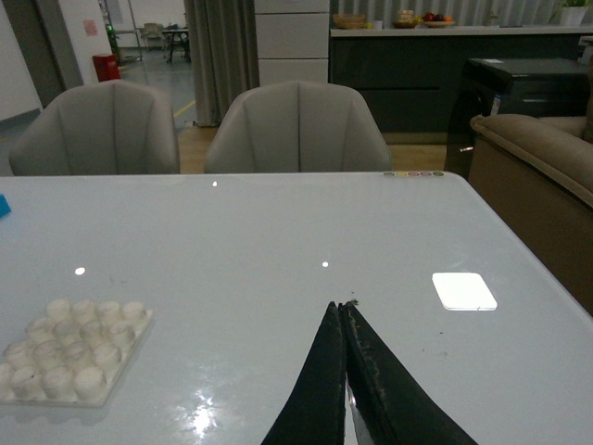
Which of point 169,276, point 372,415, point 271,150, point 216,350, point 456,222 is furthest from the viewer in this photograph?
point 271,150

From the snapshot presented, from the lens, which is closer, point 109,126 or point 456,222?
point 456,222

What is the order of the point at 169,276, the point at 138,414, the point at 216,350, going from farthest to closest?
the point at 169,276, the point at 216,350, the point at 138,414

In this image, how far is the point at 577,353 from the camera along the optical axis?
0.42 metres

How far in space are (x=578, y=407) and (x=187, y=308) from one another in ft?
1.47

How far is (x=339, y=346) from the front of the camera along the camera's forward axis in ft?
0.26

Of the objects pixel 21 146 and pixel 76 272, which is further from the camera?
pixel 21 146

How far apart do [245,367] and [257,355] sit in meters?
0.02

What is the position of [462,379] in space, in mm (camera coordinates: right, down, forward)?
(177, 163, 390)

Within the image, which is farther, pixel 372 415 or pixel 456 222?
pixel 456 222

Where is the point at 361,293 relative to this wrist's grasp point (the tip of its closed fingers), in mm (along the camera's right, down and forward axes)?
(82, 70, 411)

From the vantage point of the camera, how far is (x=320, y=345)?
0.264 feet

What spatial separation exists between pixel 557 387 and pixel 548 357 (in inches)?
1.55

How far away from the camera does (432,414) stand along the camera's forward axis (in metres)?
0.06

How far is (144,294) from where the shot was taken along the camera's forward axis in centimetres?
51.3

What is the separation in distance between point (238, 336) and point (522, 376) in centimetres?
31.7

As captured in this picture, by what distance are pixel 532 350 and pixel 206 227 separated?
1.723 ft

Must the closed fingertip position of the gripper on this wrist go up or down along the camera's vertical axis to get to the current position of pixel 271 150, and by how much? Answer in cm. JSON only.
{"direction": "up", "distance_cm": 22.5}

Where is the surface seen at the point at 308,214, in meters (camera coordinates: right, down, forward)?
(0.022, -0.024, 0.710)

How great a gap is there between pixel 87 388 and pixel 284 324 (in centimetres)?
22.0

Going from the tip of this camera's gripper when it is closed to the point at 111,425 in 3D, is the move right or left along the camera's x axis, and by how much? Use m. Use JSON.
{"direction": "left", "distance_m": 0.184}

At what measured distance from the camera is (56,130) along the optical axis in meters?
1.02

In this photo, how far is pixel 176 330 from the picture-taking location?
45.2cm

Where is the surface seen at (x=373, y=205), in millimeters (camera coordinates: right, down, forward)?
(154, -43, 740)

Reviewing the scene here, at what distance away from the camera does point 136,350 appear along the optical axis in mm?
425

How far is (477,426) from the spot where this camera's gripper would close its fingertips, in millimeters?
340

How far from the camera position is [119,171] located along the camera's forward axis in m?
1.05
